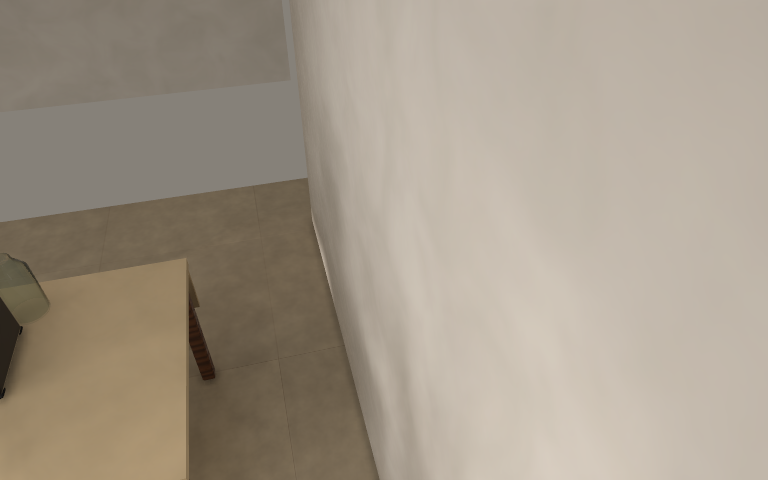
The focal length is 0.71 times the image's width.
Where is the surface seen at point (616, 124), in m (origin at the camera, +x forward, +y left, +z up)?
(0.441, -0.186, 0.092)

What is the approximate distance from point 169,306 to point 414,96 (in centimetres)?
161.2

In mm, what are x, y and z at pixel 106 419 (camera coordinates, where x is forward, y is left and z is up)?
(1828, 919, -595)

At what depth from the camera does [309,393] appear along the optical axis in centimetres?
278.9

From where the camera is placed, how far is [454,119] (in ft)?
2.601

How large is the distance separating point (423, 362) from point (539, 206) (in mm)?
727

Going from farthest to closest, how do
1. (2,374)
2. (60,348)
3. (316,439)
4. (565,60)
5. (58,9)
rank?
(58,9)
(316,439)
(60,348)
(2,374)
(565,60)

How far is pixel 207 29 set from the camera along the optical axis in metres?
4.856

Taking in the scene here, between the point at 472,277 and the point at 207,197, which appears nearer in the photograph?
the point at 472,277

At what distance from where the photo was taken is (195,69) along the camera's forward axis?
5057 millimetres

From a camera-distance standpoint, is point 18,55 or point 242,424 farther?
point 18,55

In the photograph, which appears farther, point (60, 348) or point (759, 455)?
point (60, 348)

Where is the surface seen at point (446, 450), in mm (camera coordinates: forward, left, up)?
(1170, -132, -446)

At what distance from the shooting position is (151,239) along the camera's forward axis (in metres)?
3.640

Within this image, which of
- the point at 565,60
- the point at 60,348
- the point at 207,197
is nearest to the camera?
the point at 565,60

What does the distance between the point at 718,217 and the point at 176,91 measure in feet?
17.799

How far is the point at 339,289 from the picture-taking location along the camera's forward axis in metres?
2.786

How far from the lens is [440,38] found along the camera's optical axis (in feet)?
2.601

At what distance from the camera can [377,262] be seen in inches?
62.91

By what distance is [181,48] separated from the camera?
4.905 meters

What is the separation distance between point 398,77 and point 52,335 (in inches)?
70.01

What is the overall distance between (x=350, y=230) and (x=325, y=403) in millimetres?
1121

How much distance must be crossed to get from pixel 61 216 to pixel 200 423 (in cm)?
205.2
